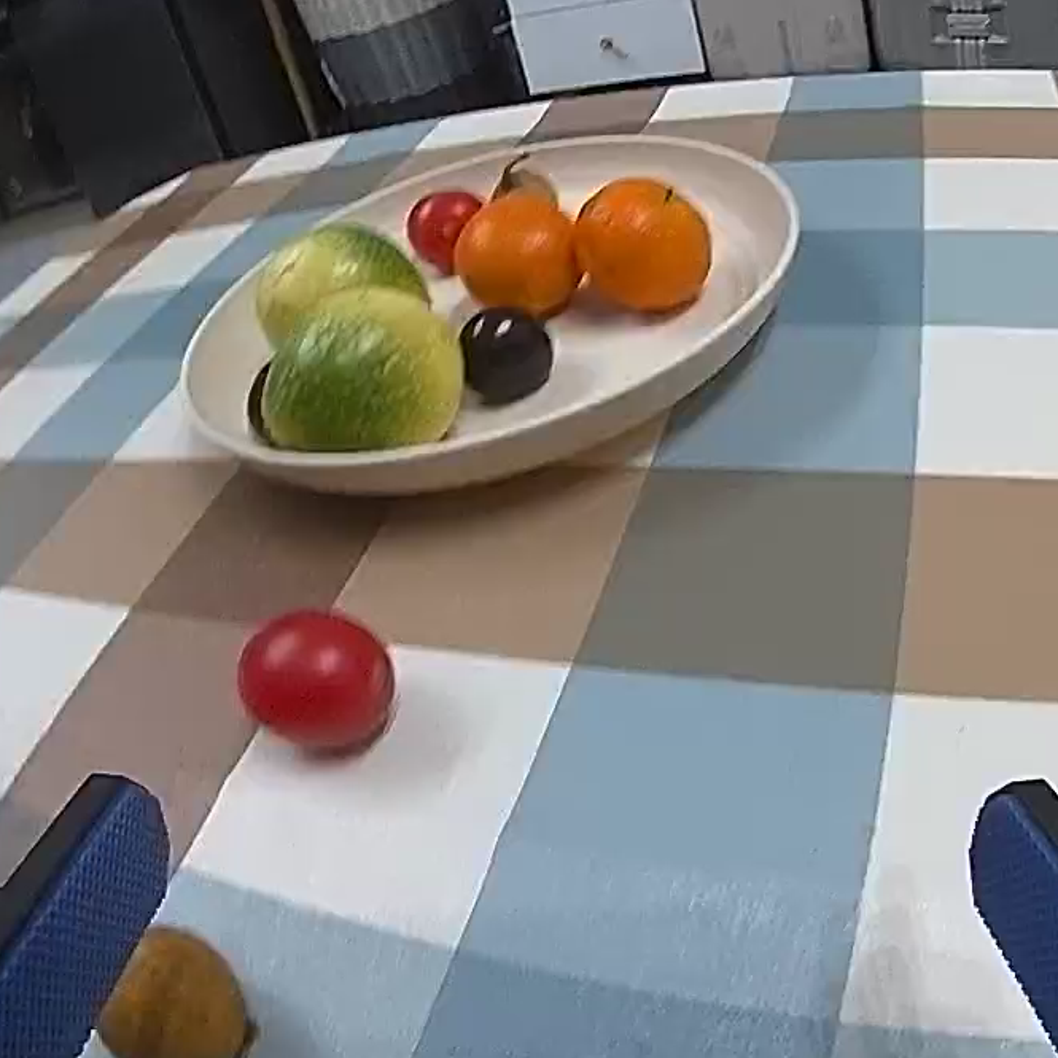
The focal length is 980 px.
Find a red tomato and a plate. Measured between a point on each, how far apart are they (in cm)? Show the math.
Red tomato: at (315, 675), depth ≈ 17.8 cm
Plate: at (748, 237), depth ≈ 30.0 cm
Difference in the image plane ≈ 15.9 cm
Depth difference = 30.0 - 17.8 = 12.2 cm
Straight-line distance = sqrt(difference in the image plane^2 + depth difference^2) = sqrt(15.9^2 + 12.2^2) = 20.0 cm
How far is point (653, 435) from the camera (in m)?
0.253
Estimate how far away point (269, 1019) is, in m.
0.152
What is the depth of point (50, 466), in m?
0.329
